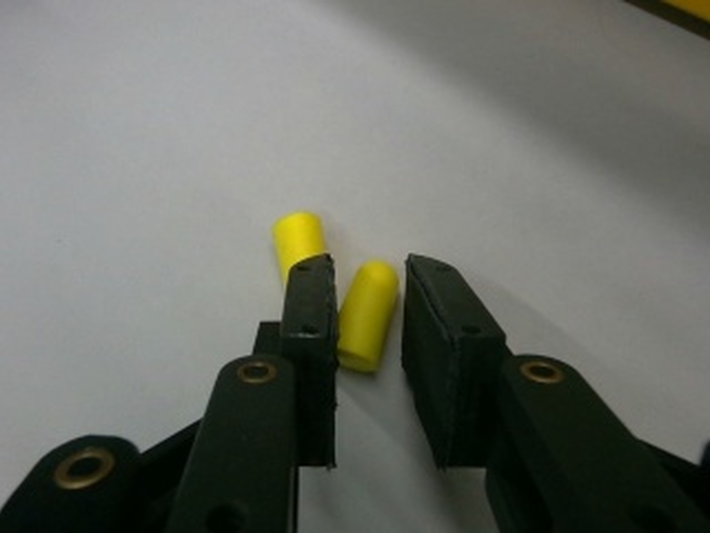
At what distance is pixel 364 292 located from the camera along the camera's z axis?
0.094m

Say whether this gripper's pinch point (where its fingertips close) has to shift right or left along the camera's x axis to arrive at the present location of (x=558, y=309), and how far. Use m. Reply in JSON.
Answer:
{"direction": "right", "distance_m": 0.044}

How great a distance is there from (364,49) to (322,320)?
0.113 metres

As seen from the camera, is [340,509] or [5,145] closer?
[340,509]

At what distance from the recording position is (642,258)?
119 mm

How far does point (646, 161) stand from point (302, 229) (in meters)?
0.093

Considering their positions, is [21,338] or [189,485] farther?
[21,338]

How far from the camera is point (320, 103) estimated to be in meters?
0.146

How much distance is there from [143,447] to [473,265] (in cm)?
8.7

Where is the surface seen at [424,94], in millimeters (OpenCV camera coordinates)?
(21, -52, 146)

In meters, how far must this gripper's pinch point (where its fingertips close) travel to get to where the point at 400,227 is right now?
0.023

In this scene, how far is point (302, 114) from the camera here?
144 millimetres

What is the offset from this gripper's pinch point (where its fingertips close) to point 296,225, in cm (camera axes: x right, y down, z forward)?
(-1.7, -1.7, 0.6)

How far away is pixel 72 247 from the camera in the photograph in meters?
0.127

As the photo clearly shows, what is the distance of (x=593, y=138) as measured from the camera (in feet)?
0.444

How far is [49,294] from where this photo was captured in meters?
0.121

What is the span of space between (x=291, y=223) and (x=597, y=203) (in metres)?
0.078

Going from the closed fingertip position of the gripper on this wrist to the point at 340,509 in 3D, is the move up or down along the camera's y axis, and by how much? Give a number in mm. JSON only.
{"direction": "down", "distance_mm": 43}

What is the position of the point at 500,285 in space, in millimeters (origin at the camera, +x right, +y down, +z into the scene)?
(35, 4, 117)

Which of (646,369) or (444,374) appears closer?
(444,374)

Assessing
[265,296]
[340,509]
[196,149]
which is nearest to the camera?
[340,509]

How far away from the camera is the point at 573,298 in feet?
0.378

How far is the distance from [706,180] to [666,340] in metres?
0.047

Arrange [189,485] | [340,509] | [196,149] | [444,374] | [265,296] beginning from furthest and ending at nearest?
[196,149] → [265,296] → [340,509] → [444,374] → [189,485]

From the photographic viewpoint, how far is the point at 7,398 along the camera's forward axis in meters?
0.109

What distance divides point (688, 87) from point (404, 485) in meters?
0.135

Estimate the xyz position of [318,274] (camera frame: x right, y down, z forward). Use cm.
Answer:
(-0.7, 0.1, 8.8)
